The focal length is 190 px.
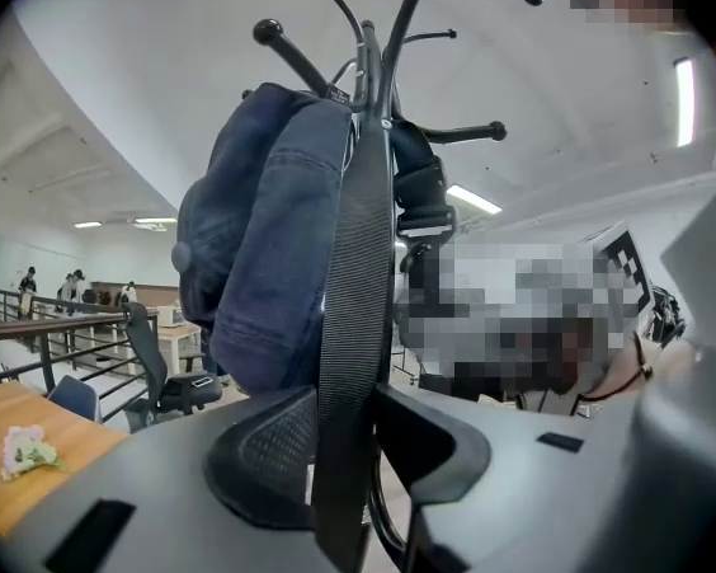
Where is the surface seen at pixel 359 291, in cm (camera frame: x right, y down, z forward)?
(0.1, 0.3, 9.4)

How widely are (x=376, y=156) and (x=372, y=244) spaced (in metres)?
0.056

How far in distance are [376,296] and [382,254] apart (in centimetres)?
2.2

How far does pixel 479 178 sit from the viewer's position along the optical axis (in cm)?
315.2

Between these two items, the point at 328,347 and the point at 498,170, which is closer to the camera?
the point at 328,347

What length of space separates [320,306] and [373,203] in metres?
0.060

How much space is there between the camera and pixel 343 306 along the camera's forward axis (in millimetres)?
93

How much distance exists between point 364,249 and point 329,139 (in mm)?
70

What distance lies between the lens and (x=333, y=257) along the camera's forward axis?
93mm

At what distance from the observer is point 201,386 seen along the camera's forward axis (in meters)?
1.129

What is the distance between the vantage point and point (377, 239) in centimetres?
9.6

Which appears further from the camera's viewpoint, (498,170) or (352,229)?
(498,170)

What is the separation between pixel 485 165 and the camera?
9.159ft

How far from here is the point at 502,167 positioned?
8.922 ft

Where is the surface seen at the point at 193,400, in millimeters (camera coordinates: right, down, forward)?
(-1197, 839, 992)

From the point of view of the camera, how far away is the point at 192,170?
175.8 cm

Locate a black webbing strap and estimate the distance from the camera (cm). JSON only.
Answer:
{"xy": [357, 323], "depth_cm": 9.4}

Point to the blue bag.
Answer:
(267, 234)
